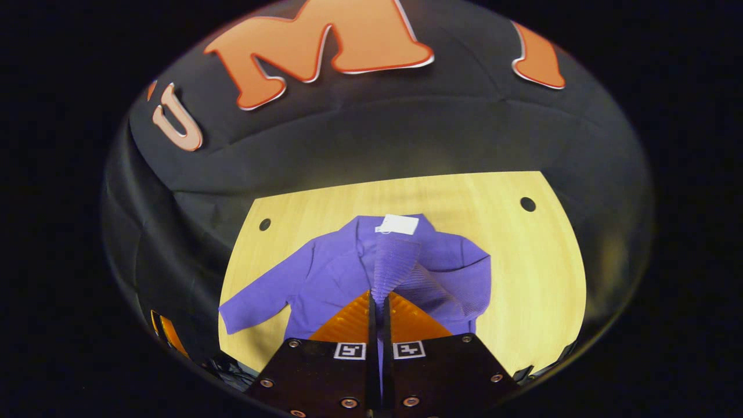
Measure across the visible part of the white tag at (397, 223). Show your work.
Actual size ≈ 9.2 cm
Edges: (381, 223), (417, 225)
Apparent size = √((417 − 381)² + (225 − 223)²) = 36 px
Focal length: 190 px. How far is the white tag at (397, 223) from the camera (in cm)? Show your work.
Distance = focal length × actual size ÷ apparent size = 190 × 9.2 ÷ 36 = 48.6 cm
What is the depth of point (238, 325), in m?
0.343
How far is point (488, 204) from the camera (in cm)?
45.5
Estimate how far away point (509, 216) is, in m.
0.415
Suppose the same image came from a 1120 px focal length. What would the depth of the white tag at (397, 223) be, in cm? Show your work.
Distance = focal length × actual size ÷ apparent size = 1120 × 9.2 ÷ 36 = 286.2 cm
